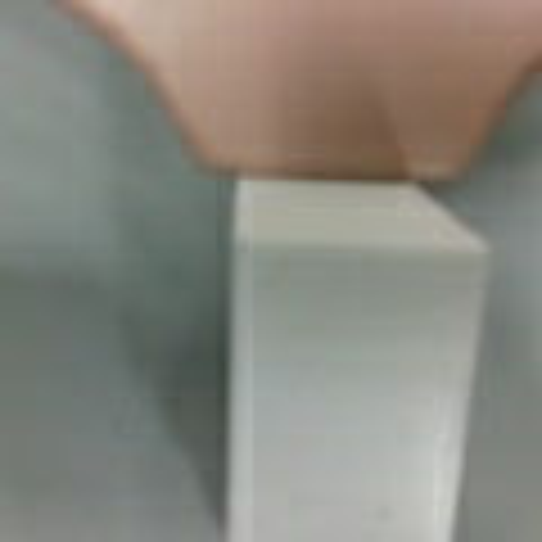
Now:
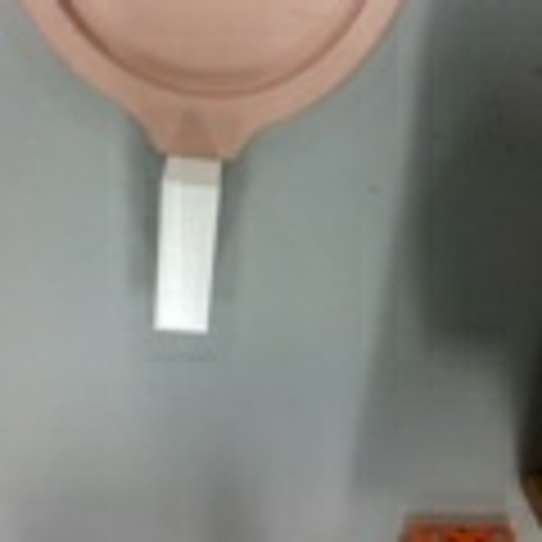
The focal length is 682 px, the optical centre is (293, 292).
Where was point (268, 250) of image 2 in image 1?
[511, 444]
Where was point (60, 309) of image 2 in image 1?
out of view
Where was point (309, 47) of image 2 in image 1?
out of view
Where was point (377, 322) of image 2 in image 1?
out of view
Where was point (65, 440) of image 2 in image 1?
out of view
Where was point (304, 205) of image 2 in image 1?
out of view
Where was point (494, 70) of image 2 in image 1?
out of view
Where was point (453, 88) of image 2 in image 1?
out of view
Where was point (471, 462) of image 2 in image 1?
out of view
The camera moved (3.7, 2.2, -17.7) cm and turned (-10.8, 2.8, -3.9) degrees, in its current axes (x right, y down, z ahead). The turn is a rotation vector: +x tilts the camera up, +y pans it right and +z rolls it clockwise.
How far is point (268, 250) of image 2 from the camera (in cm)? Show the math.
In image 1: (511, 444)
Lens distortion: small
Without the rotation = (511, 444) rotated by (10.8, -2.8, 3.9) degrees = (464, 325)
Parallax in x = 464 - 268 = 196 px
Pixels from centre = 464 - 293 = 171 px
Depth = (focal length * move right - pixels from centre * move ahead) / parallax = (682 * 3.7 - 171 * (-17.7)) / 196 = (2523.4 - (-3026.7)) / 196 = 5550.1 / 196 = 28.3 cm
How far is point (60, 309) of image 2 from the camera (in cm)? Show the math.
In image 1: out of view, so can't triangulate
Estimated depth: about 29.2 cm
